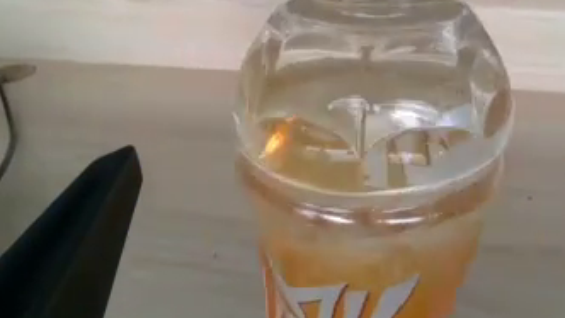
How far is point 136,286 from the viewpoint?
32.0cm

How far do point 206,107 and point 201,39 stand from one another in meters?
0.096

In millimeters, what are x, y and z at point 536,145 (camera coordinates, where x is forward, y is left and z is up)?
(413, -193, 10)

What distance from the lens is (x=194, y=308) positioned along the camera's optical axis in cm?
30.4

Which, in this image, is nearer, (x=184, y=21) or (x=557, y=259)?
(x=557, y=259)

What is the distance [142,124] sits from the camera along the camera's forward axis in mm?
478

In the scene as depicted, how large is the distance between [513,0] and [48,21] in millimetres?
453

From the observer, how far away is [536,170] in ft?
1.269

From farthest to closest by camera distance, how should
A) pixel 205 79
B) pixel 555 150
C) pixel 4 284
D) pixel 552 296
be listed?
pixel 205 79, pixel 555 150, pixel 552 296, pixel 4 284

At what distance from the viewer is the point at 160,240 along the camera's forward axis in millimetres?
351

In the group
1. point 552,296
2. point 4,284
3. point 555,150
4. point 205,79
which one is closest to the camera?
point 4,284

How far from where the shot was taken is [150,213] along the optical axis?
37.5 centimetres

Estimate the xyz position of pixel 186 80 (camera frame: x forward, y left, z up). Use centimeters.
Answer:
(54.4, 9.2, 7.4)

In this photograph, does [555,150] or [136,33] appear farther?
[136,33]

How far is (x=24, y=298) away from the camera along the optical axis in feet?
0.269

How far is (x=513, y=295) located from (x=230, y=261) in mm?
162

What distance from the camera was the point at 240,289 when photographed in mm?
312

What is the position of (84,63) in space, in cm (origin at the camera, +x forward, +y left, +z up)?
(59.6, 20.5, 9.8)

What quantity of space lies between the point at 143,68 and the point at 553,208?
1.337 feet

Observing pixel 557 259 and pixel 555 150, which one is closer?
pixel 557 259

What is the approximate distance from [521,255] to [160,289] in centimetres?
21.0

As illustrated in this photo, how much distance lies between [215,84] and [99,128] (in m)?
0.116

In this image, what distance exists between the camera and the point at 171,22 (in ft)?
1.829
